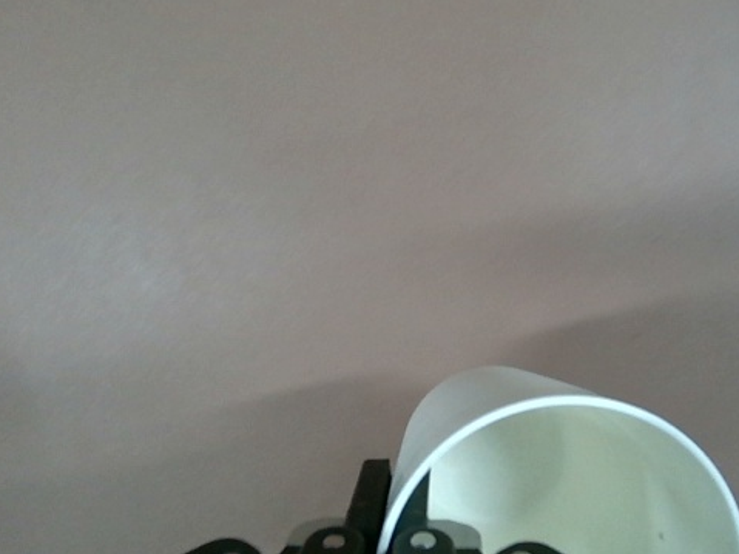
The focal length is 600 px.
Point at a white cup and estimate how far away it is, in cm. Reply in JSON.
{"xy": [529, 457], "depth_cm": 19.9}
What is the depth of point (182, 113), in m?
0.268
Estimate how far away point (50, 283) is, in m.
0.271
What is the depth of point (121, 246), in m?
0.271
